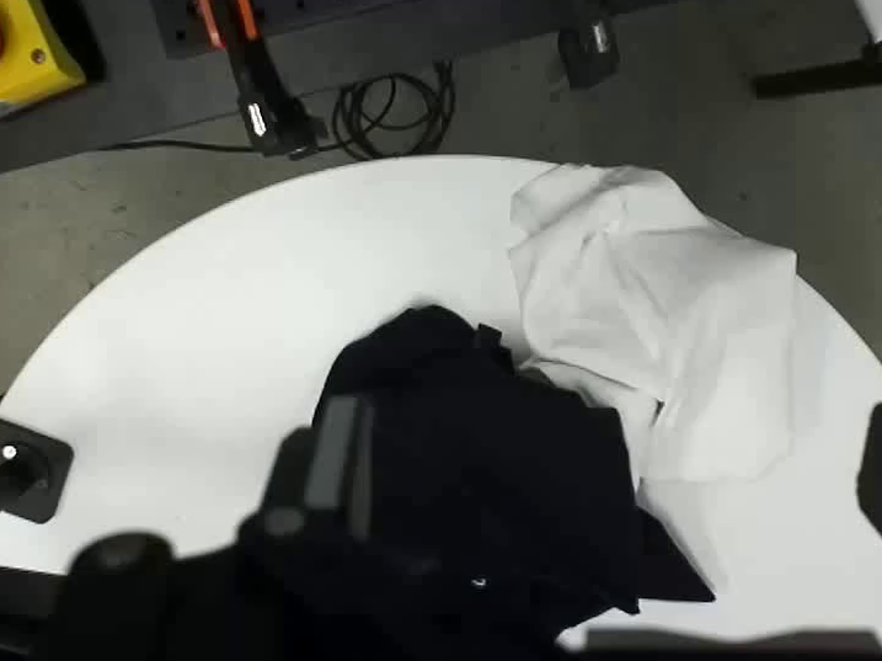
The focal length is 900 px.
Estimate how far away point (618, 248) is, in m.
0.70
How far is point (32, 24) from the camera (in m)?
0.54
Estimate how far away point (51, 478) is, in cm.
78.8
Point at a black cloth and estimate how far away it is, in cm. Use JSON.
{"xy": [504, 508], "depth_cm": 69.1}
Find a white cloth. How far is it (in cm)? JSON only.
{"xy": [652, 289], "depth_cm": 69.2}
